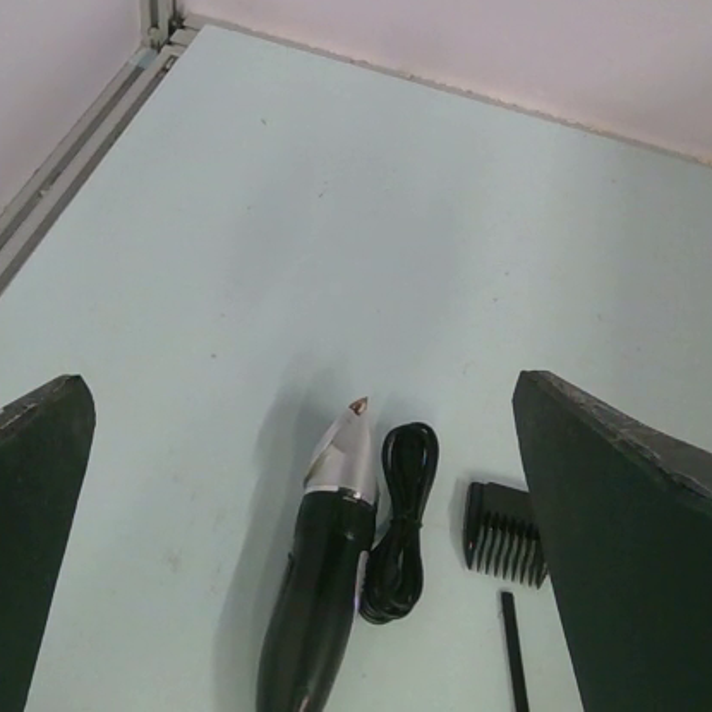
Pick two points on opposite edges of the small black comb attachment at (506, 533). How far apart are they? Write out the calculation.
Real size ~ 4.8 cm
Edge pixels: (503, 577), (510, 488)
Apparent size = sqrt((510 - 503)**2 + (577 - 488)**2) = 89 px
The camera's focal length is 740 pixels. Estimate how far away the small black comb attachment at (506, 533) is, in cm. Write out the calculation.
Distance from the camera = focal length * real size / apparent size = 740 * 4.8 / 89 = 39.9 cm
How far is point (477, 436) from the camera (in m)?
0.446
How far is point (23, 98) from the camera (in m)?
0.557
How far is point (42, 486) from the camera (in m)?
0.121
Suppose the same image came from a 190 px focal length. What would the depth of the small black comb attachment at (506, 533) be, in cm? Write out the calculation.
Distance from the camera = focal length * real size / apparent size = 190 * 4.8 / 89 = 10.2 cm
